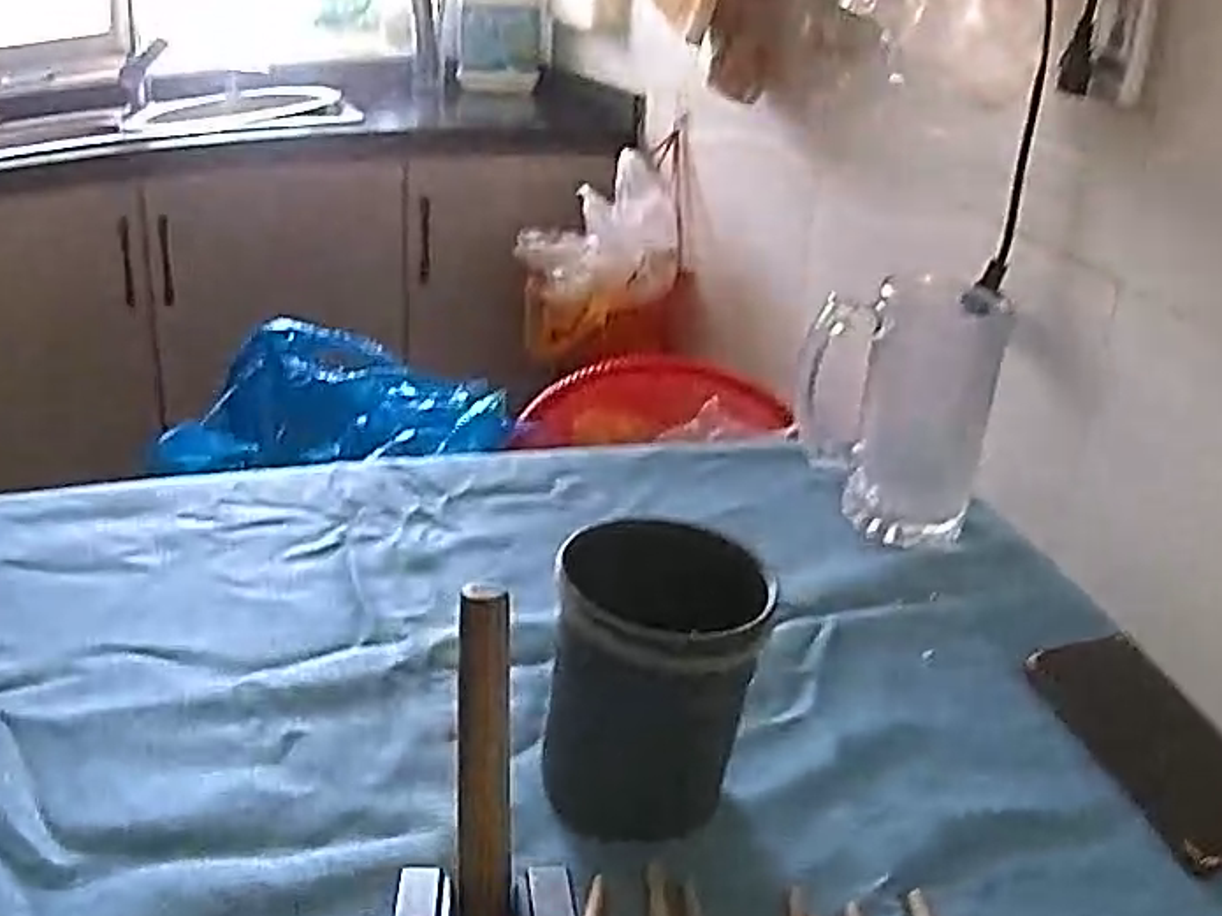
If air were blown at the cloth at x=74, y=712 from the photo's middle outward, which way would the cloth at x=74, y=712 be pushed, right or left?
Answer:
left
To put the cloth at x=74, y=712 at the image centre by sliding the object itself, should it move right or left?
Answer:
right
